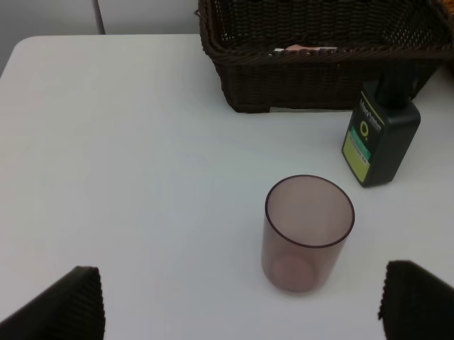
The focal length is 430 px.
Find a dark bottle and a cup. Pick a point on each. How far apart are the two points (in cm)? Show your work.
Dark bottle: at (380, 138), depth ≈ 40.4 cm
Cup: at (307, 232), depth ≈ 39.6 cm
Offset across the image ≈ 11.1 cm
Depth offset = 40.4 - 39.6 = 0.8 cm
Distance = sqrt(offset across the image^2 + depth offset^2) = sqrt(11.1^2 + 0.8^2) = 11.1 cm
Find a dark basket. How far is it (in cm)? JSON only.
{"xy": [319, 64], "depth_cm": 46.6}
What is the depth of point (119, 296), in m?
0.374
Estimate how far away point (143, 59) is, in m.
0.604
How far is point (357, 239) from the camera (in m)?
0.420
